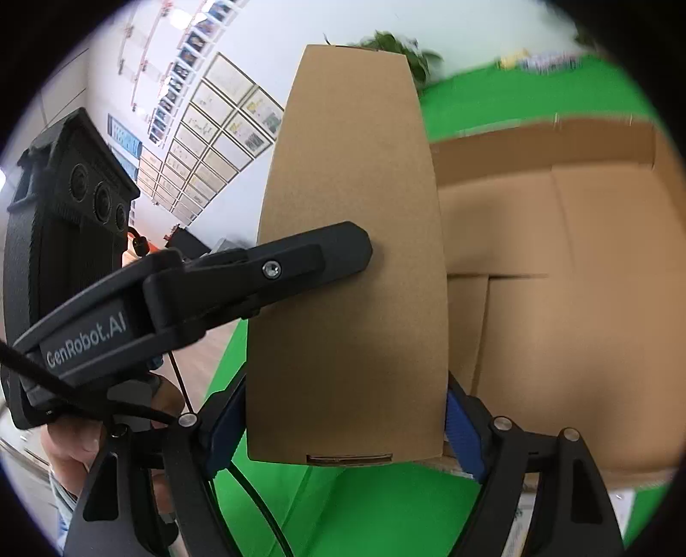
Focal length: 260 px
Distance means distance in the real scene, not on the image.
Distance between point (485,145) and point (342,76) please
around 20.8 centimeters
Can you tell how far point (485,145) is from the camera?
around 24.5 centimeters
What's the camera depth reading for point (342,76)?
around 12.6 centimeters
